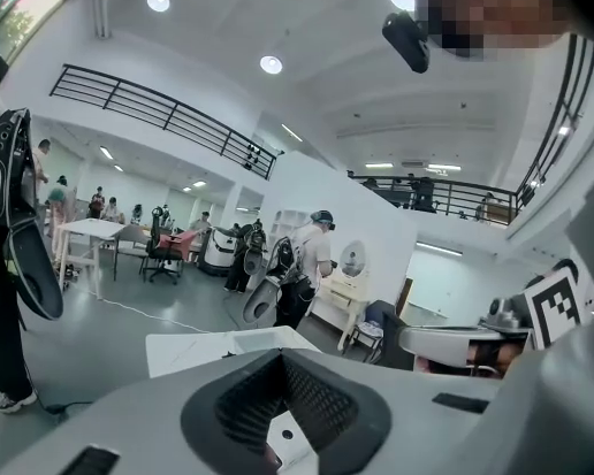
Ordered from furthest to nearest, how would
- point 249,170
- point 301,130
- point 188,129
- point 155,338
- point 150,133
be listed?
point 301,130
point 249,170
point 188,129
point 150,133
point 155,338

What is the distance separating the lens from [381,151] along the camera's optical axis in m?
5.499

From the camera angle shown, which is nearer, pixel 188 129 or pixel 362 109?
pixel 188 129

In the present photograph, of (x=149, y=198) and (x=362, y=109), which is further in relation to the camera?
(x=362, y=109)

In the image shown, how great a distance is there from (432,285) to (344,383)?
510.3cm

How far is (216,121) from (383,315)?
196.50 inches

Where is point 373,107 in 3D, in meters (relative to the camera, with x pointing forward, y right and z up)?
(4.343, 2.247, 3.825)

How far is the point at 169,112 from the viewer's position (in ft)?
9.578

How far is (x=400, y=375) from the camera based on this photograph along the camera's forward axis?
59 millimetres

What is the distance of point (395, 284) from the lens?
2.338 m

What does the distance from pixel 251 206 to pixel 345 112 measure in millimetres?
4250

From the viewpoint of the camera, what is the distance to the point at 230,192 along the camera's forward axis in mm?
4289

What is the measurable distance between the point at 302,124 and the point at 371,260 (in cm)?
487.9

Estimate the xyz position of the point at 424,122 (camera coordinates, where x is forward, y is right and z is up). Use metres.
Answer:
(3.969, 3.617, 3.346)

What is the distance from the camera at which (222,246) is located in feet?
11.479

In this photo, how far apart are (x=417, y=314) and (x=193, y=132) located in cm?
697.0

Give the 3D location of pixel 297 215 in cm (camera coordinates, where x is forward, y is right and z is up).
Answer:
(355.5, 1.4, 45.0)

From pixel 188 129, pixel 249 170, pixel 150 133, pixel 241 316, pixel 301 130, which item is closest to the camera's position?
pixel 241 316

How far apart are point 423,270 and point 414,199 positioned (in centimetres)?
181.8

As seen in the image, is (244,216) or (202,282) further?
(244,216)

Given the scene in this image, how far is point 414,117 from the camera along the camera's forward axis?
13.177 feet

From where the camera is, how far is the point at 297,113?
502.1 cm

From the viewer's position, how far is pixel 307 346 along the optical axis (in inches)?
28.86
